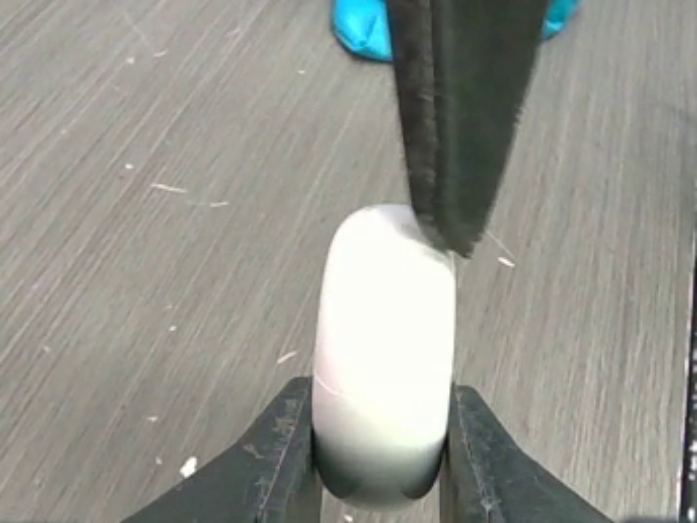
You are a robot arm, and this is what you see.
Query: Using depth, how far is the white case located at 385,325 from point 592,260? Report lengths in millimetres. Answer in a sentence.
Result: From the white case located at 385,325 to point 592,260 it is 313 mm.
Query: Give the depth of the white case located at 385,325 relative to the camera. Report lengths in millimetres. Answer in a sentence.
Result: Seen from the camera, the white case located at 385,325 lies at a depth of 113 mm.
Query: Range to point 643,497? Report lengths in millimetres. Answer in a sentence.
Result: Measured from the camera, point 643,497 is 316 mm away.
